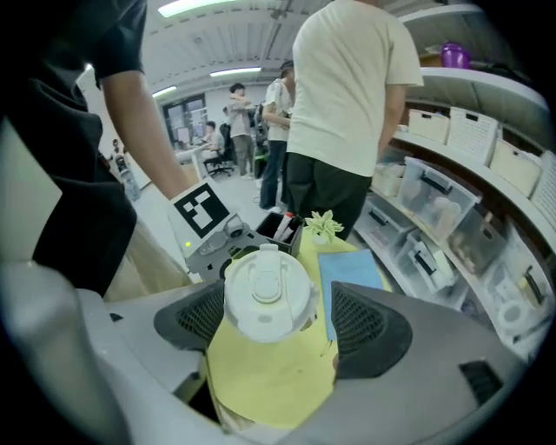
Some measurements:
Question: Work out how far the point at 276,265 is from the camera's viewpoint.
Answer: That's 4.8 in.

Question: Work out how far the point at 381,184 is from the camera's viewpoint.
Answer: That's 29.5 in.

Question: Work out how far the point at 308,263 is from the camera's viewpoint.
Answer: That's 13.4 in.

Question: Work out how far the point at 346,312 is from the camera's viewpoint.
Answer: That's 2.6 in.

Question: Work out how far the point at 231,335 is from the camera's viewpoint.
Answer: That's 8.4 in.

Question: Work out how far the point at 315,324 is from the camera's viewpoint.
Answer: That's 8.9 in.

